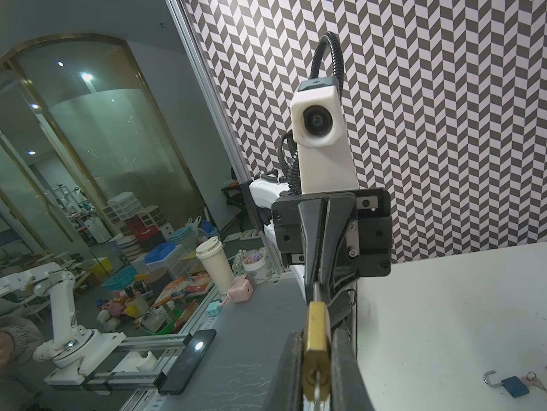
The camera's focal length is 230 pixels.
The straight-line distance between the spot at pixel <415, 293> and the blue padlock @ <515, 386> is 24.7 centimeters.
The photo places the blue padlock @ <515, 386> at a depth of 29.0 centimeters.
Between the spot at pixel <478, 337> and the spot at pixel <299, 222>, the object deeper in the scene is the spot at pixel <478, 337>.
